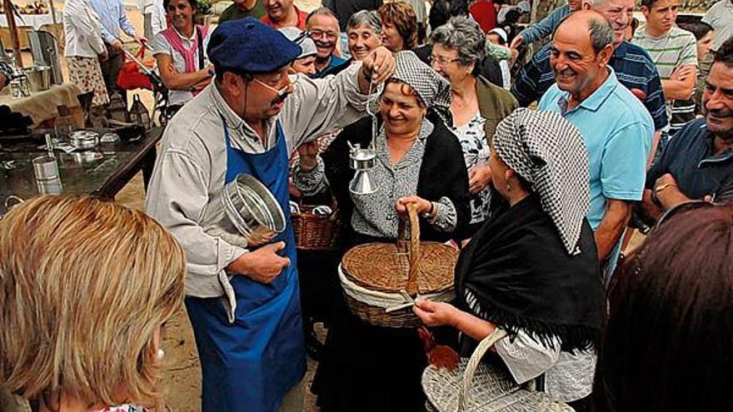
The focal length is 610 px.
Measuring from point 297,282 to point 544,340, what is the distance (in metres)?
1.10

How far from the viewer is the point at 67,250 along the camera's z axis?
45.9 inches

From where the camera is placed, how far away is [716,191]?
241 centimetres

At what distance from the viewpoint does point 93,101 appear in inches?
269

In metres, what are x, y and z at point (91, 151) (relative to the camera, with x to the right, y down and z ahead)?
(-1.74, -0.35, 3.89)

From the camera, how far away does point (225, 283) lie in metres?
2.09

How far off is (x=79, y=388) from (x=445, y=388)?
47.9 inches

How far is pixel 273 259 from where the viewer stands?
85.9 inches

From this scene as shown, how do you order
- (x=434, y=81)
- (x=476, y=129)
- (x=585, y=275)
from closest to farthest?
(x=585, y=275) < (x=434, y=81) < (x=476, y=129)

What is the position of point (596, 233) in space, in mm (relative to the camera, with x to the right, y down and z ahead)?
(1012, 121, 2701)

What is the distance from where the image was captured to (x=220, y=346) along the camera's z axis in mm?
2266

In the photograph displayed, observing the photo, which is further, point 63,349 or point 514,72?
point 514,72

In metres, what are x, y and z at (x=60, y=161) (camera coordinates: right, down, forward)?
(-1.85, -0.27, 3.72)

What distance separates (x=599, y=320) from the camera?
1.92 m

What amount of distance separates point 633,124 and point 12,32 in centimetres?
599

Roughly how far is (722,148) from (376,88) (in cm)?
142

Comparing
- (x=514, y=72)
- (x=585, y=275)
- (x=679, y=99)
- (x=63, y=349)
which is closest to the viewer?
(x=63, y=349)

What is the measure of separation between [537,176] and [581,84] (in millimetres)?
1131

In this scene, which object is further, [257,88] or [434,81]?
[434,81]

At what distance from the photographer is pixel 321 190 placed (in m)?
2.89

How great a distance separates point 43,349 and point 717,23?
20.2 ft

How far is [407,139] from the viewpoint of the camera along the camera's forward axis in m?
2.68

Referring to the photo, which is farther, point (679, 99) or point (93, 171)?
point (679, 99)
